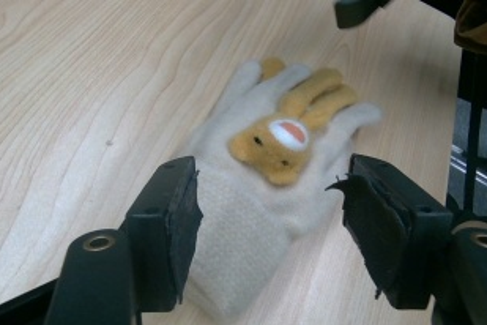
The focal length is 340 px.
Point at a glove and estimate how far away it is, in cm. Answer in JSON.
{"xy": [259, 213], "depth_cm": 17.6}
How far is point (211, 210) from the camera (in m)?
0.171
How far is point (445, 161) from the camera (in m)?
0.281
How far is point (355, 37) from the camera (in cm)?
32.8
